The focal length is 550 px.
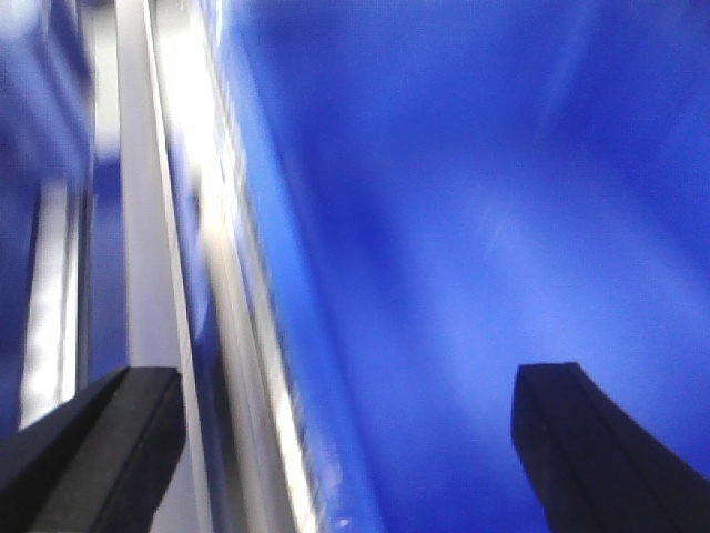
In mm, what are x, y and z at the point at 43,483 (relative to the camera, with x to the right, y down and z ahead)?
(-43, 35, 79)

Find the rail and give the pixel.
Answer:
(224, 241)

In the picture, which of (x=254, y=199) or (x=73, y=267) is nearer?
(x=254, y=199)

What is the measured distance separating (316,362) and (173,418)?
96 millimetres

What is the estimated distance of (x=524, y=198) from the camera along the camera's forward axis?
488 millimetres

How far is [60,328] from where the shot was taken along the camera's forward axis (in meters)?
0.405

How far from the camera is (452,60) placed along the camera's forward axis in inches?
18.50

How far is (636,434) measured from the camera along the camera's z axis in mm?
87

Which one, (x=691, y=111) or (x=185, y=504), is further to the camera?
(x=691, y=111)

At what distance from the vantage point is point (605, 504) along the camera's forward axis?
0.075 meters

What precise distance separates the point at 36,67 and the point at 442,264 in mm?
341

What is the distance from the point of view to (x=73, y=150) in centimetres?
48.1

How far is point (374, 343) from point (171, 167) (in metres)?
0.250

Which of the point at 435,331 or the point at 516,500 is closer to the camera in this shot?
the point at 516,500

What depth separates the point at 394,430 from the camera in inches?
13.85

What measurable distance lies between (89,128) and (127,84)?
4.20 inches

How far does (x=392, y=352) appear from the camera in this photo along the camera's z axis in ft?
1.268

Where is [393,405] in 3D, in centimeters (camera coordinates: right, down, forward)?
(3.4, 10.9, 36.1)
